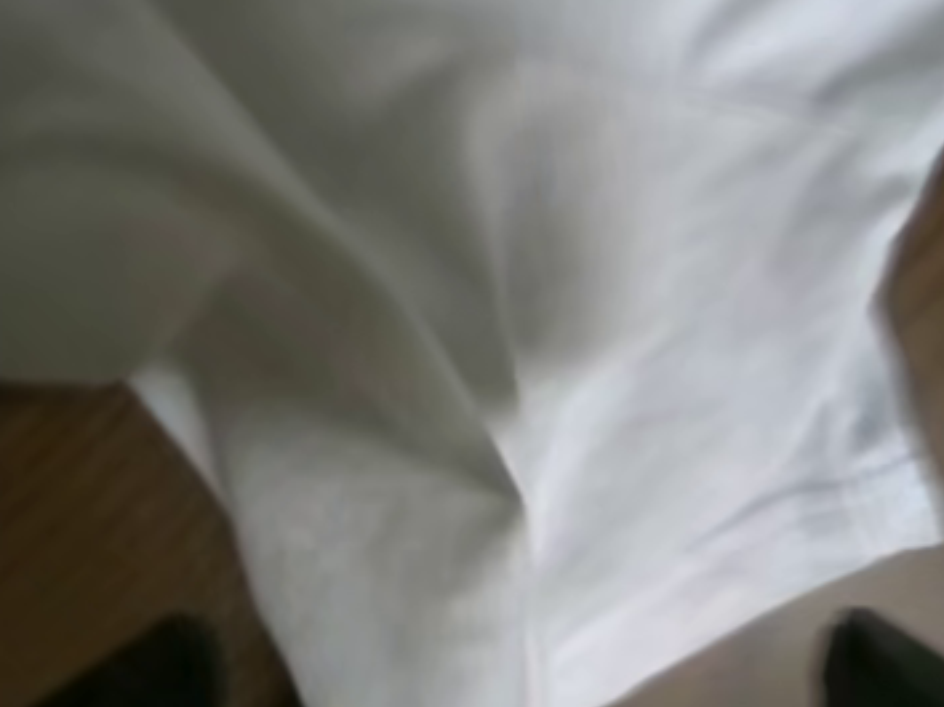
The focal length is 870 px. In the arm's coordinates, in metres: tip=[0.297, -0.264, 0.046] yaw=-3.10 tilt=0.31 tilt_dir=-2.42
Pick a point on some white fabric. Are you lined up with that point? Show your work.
White fabric: pixel (412, 156)
Going straight down, the gripper lands at: (446, 489)
Offset right in the image ≈ -0.004 m
Offset up in the image ≈ 0.051 m
Image right, in the arm's axes = (cos(yaw), sin(yaw)) = (cos(-3.10), sin(-3.10)) = (-0.999, -0.042)
Image up, in the arm's axes = (-sin(yaw), cos(yaw)) = (0.042, -0.999)
Move = offset right · image right + offset up · image up = -0.004 · (-0.999, -0.042) + 0.051 · (0.042, -0.999) = (0.006, -0.051) m
New position = tip + move = (0.297, -0.264) + (0.006, -0.051) = (0.303, -0.315) m
Length of the move = √(0.006² + (-0.051)²) = 0.051 m
Lined up (within 0.02 m)? 0.051 ≥ 0.02, so no
